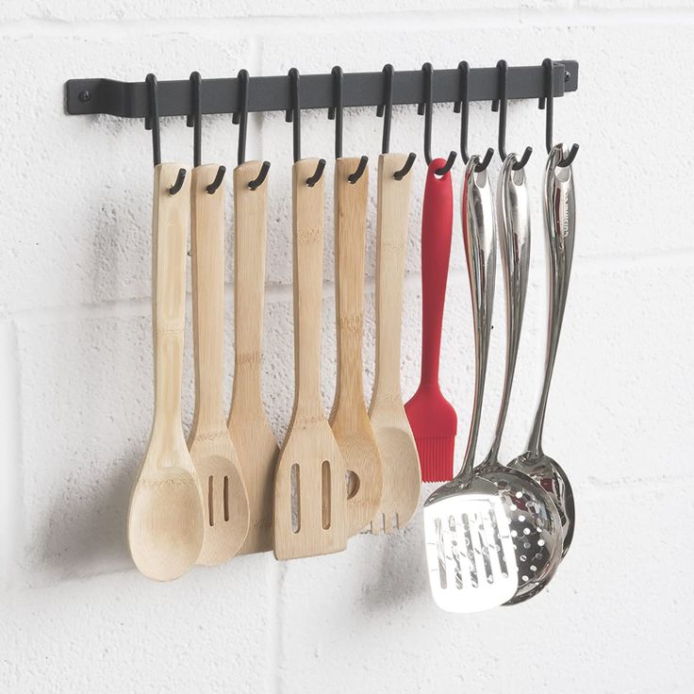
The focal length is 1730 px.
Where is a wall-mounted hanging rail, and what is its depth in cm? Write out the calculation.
Position in the image: (315, 90)
Edge pixels: (66, 102), (575, 79)
Apparent size = sqrt((575 - 66)^2 + (102 - 79)^2) = 510 px
True size ≈ 37.2 cm
Distance from the camera = focal length * true size / apparent size = 1730 * 37.2 / 510 = 126.2 cm
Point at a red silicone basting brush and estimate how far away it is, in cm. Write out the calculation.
Position in the image: (433, 295)
Edge pixels: (430, 479), (436, 159)
Apparent size = sqrt((436 - 430)^2 + (479 - 159)^2) = 320 px
True size ≈ 24.5 cm
Distance from the camera = focal length * true size / apparent size = 1730 * 24.5 / 320 = 132.5 cm
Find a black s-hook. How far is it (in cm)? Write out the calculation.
Position in the image: (197, 130)
Edge pixels: (190, 73), (211, 193)
Apparent size = sqrt((211 - 190)^2 + (193 - 73)^2) = 122 px
True size ≈ 8.7 cm
Distance from the camera = focal length * true size / apparent size = 1730 * 8.7 / 122 = 123.4 cm
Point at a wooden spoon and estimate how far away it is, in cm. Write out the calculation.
Position in the image: (167, 450)
Edge pixels: (164, 580), (170, 164)
Apparent size = sqrt((170 - 164)^2 + (580 - 164)^2) = 416 px
True size ≈ 29.8 cm
Distance from the camera = focal length * true size / apparent size = 1730 * 29.8 / 416 = 123.9 cm
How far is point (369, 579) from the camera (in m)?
1.409
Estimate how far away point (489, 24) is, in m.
1.342
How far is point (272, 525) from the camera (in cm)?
130.3
